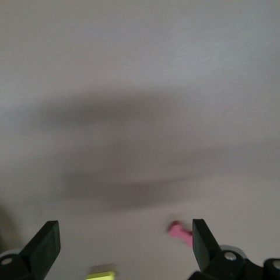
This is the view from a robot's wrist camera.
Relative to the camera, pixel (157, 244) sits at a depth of 25.5 centimetres.
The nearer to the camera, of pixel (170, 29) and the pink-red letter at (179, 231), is pixel (170, 29).
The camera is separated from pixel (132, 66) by 20.9 centimetres.
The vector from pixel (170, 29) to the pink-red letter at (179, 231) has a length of 20.4 centimetres.
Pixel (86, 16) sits 20.1 centimetres from the camera.
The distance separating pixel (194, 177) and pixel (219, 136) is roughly 4.9 centimetres.
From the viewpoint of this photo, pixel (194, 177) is 23.3 centimetres away.
